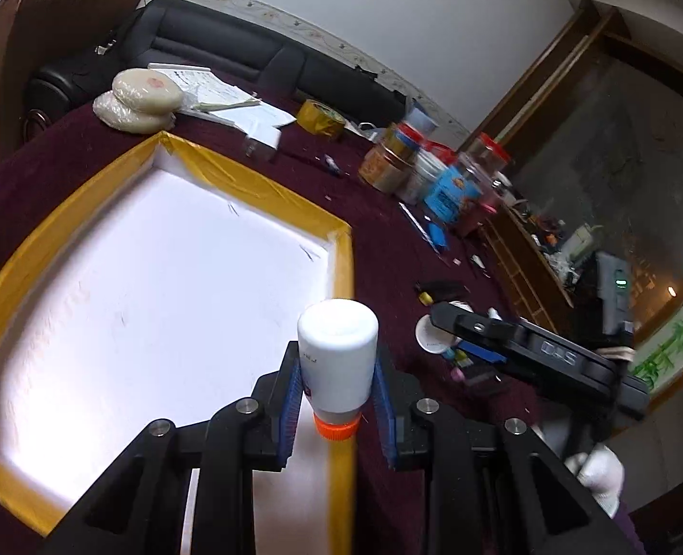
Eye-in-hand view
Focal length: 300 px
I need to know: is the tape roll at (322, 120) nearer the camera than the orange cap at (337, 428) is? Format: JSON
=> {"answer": false}
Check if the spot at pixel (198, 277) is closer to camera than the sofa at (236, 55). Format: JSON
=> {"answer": true}
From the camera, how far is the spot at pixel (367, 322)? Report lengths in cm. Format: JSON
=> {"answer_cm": 10.2}
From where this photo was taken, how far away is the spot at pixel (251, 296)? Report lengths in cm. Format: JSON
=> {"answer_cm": 23.3}
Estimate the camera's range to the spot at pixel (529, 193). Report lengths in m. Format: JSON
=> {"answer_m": 1.365}
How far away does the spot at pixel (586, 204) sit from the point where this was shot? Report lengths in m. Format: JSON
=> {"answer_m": 1.029}
